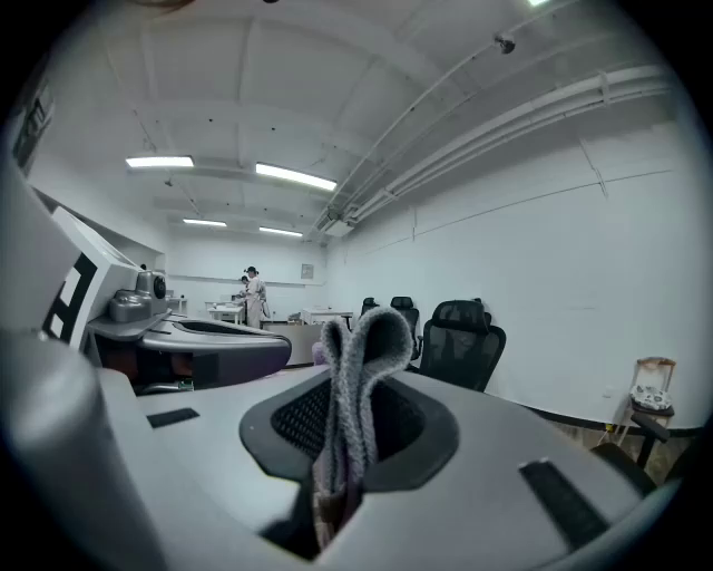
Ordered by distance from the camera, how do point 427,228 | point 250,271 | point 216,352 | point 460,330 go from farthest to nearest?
1. point 250,271
2. point 427,228
3. point 460,330
4. point 216,352

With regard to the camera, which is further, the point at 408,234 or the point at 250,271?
the point at 250,271

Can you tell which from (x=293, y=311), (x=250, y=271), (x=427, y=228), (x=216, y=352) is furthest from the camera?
(x=293, y=311)

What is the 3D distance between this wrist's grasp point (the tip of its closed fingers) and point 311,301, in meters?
5.779

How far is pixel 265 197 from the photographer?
342.1 centimetres

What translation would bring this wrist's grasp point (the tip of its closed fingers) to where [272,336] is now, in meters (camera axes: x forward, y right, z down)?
(0.014, -0.060, -0.012)

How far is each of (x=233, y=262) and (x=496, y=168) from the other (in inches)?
245.55

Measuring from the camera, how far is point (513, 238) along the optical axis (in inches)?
52.13

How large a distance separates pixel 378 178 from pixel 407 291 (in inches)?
84.18

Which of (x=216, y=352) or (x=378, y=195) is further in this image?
(x=378, y=195)

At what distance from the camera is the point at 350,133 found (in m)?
1.967

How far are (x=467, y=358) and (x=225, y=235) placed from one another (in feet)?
20.211

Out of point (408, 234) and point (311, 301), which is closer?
point (408, 234)

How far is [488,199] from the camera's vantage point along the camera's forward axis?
154.0cm

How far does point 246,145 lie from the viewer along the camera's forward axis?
6.338ft

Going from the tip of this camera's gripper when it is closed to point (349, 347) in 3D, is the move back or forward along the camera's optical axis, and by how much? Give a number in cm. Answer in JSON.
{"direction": "back", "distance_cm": 2.9}

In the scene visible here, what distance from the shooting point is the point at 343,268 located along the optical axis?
4.689 meters

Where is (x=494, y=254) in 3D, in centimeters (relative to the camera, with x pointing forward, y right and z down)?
(150.3, 145.3, -30.8)

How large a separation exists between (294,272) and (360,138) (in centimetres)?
431.7

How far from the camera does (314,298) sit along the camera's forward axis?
18.673 feet

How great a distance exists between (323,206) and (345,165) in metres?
1.461

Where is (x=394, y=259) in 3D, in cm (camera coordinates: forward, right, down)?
(290.9, 64.6, -42.8)

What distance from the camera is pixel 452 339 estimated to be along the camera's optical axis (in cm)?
90.4

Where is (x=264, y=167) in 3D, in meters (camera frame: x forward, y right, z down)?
(1.771, -1.219, -1.507)

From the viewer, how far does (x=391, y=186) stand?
2217 millimetres

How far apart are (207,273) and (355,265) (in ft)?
14.443

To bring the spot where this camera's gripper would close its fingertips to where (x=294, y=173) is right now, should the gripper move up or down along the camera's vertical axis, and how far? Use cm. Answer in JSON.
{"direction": "up", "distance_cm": 153.8}
